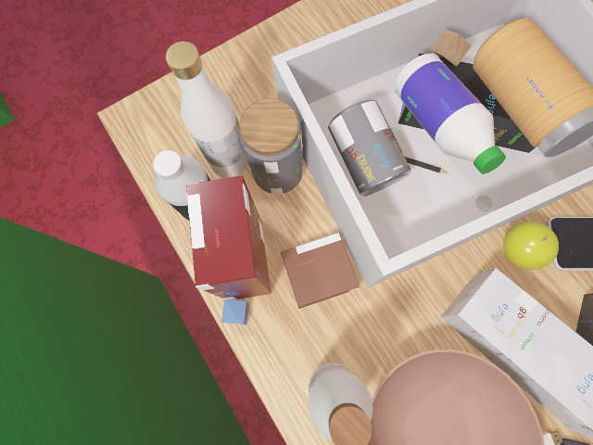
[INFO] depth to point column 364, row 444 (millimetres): 281
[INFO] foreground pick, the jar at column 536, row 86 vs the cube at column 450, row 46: jar
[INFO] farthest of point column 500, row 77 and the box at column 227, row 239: point column 500, row 77
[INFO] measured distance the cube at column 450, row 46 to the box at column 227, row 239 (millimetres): 388
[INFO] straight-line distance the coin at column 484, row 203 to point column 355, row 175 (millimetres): 192
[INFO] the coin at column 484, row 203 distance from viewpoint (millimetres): 560
